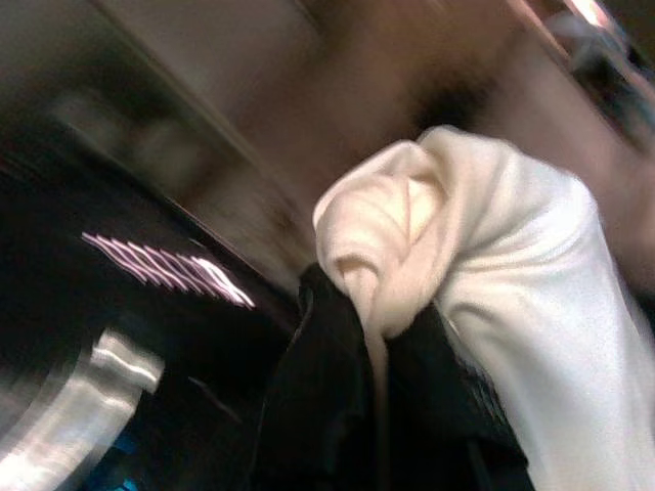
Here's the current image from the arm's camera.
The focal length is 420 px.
Camera distance of the white garment located at (x=511, y=256)?
roughly 0.090 metres
Tell me if the surface at (x=522, y=395) is beyond 0.2 metres from the camera. Yes or no?
no
Distance of the surface at (x=515, y=216) from the lens?
roughly 0.088 metres
the camera and the surface at (x=532, y=228) less than 0.07 metres apart? Yes or no?
no
